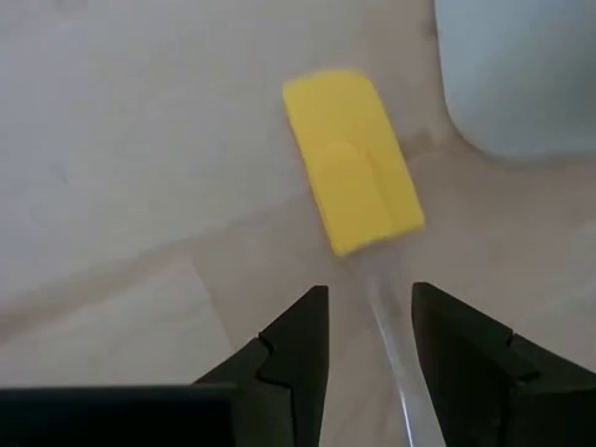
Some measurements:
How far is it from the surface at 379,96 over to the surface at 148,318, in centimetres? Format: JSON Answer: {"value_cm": 10.8}
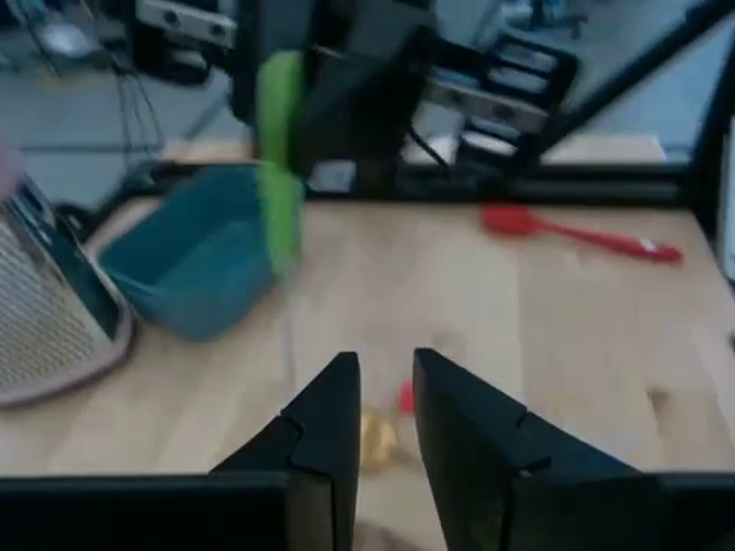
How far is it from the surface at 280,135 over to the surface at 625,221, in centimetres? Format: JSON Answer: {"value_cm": 53.4}
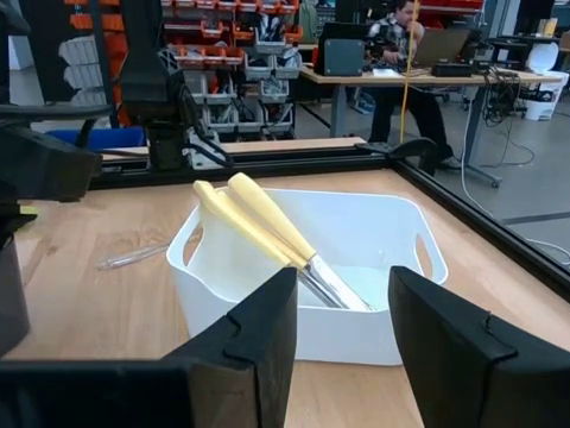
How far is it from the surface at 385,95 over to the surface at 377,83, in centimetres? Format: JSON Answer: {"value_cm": 49.3}
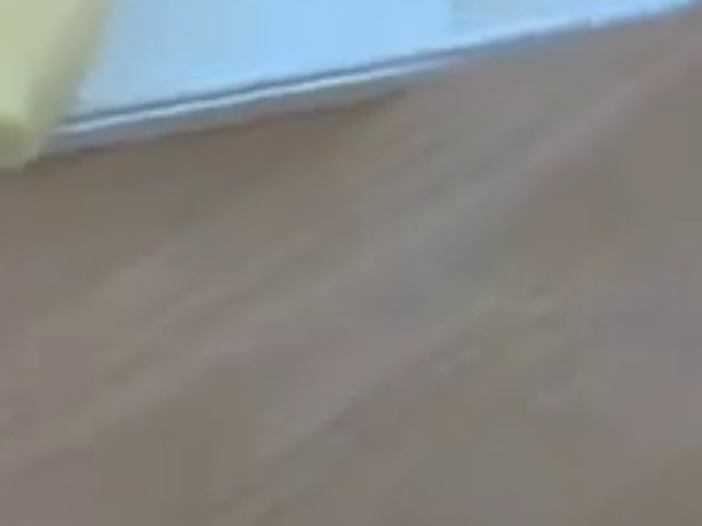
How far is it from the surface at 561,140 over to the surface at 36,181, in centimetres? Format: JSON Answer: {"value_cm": 10.6}
